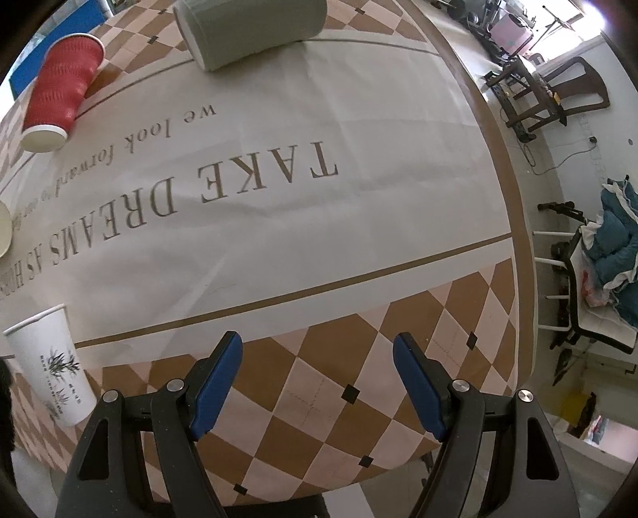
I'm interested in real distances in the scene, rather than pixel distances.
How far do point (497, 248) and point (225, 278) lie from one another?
0.240 m

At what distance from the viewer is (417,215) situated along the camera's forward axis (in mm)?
176

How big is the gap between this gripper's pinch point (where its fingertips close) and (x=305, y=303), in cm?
3.9

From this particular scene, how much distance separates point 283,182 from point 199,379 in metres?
0.132

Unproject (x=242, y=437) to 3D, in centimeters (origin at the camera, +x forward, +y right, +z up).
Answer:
(15.8, -5.9, -13.3)

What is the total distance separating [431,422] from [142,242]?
19.4 centimetres

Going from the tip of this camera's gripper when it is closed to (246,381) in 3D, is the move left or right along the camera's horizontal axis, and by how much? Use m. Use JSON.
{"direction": "left", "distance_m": 0.051}

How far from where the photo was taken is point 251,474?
0.158 metres

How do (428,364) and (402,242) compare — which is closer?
(428,364)

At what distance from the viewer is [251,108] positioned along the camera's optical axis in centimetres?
15.4

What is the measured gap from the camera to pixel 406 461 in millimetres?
182

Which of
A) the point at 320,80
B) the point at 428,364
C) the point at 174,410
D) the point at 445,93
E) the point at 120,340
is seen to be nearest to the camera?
the point at 174,410

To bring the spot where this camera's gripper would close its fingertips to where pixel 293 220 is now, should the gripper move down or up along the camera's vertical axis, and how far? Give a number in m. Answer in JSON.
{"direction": "up", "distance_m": 0.071}

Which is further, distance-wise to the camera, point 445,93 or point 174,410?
point 445,93

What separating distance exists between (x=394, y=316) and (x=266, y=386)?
0.349ft

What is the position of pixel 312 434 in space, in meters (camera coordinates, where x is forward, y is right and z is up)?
(0.166, -0.003, -0.131)

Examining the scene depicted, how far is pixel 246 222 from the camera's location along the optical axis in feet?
0.513

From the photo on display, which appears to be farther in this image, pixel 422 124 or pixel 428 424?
pixel 422 124

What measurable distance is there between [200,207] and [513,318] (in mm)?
310

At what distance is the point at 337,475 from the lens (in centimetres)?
17.1

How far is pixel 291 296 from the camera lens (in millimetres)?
162

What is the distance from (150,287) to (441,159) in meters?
0.254

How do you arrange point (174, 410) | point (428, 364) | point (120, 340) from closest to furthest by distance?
point (174, 410), point (428, 364), point (120, 340)

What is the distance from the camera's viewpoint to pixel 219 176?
152mm

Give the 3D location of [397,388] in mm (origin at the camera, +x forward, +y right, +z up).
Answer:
(177, 66, -96)

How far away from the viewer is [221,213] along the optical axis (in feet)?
0.503

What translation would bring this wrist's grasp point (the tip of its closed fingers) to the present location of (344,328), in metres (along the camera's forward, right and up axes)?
(0.039, 0.018, -0.003)
